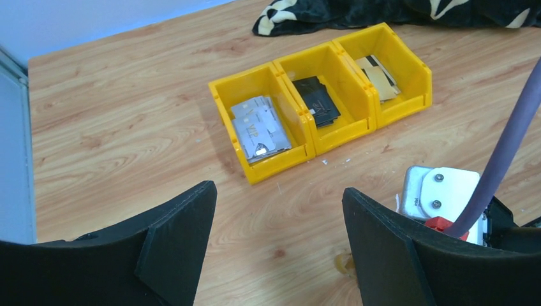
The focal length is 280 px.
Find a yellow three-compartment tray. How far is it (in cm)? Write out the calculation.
Location: (325, 62)
Endpoints: (306, 49), (346, 142)
Size in pixels = √((346 − 306)² + (142 − 49)²) = 101 px
Actual size ≈ 18.3 cm
Depth = focal length × actual size / size in pixels = 280 × 18.3 / 101 = 50.7 cm
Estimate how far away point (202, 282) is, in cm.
40.1
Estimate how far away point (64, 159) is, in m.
0.490
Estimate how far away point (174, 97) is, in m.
0.548
